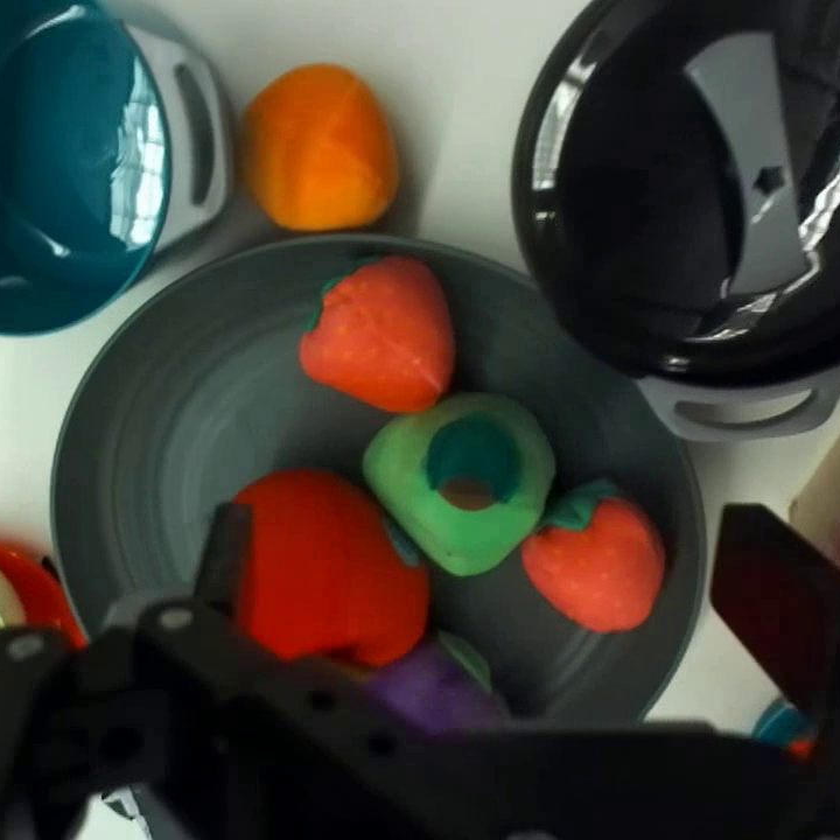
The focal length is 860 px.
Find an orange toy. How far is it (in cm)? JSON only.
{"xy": [322, 147], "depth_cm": 27.2}
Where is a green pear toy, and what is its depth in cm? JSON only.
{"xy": [459, 484], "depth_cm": 25.4}
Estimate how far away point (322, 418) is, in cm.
34.7
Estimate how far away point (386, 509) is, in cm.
31.4
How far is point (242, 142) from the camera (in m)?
0.291
